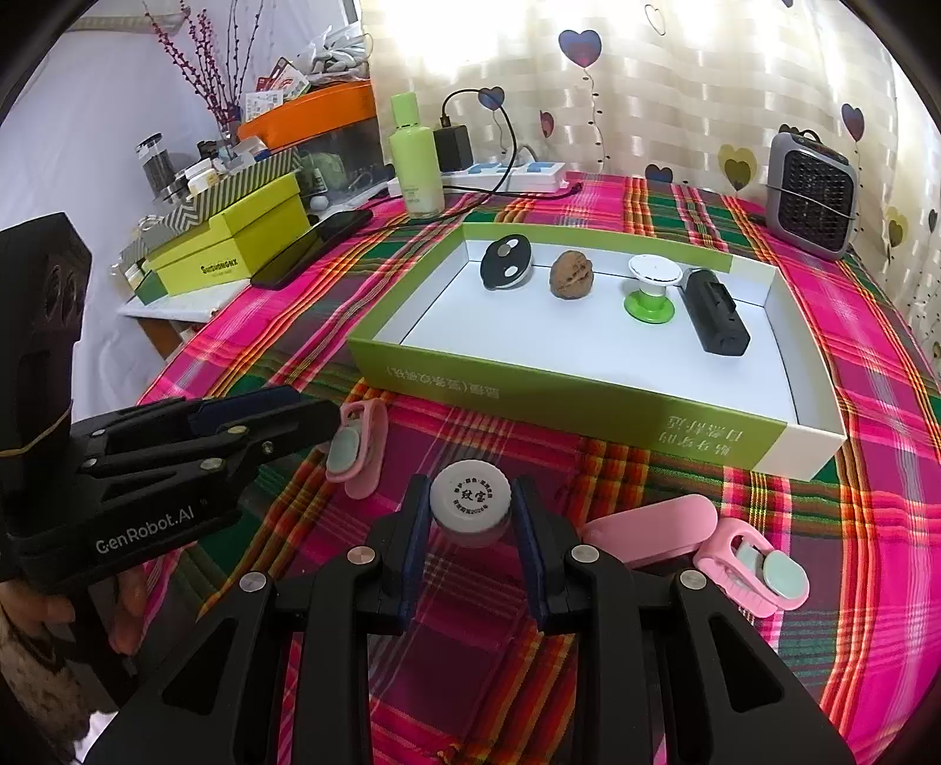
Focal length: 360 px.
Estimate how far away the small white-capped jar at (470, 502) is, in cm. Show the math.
Real size ≈ 2.8 cm
Opposite edges: (470, 459), (470, 545)
Apparent size = 545 - 459 = 86 px
Depth = focal length × real size / apparent size = 360 × 2.8 / 86 = 11.7 cm
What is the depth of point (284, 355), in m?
0.239
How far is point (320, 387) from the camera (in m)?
0.207
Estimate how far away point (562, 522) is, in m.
0.092
